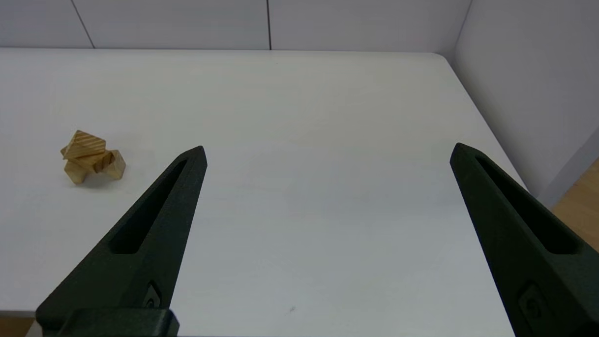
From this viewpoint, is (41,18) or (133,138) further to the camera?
(41,18)

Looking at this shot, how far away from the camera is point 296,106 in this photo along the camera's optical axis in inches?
20.94

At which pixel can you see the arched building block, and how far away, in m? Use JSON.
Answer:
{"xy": [75, 173], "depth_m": 0.389}

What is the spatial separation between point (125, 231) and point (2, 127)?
58.5 cm

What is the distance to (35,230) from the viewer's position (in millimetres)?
352

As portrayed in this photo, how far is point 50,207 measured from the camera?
37.6 cm

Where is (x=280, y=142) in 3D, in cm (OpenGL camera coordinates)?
(-2.8, 3.7, -46.4)

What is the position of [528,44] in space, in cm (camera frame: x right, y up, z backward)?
(31.9, 17.4, -44.0)

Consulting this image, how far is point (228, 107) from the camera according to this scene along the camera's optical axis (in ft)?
1.743

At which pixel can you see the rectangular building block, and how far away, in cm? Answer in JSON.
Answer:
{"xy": [95, 162], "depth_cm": 37.9}

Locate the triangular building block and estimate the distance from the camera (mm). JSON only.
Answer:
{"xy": [84, 143], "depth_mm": 387}

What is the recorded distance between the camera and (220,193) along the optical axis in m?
0.393

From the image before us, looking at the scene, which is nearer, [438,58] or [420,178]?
[420,178]

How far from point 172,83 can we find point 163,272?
57.1 centimetres

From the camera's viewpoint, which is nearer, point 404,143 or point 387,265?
point 387,265

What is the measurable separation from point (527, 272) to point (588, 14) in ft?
1.378

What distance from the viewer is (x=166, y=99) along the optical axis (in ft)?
1.798

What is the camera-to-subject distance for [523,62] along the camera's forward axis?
45.1cm

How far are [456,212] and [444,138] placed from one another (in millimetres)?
143

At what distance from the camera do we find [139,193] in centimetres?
39.0
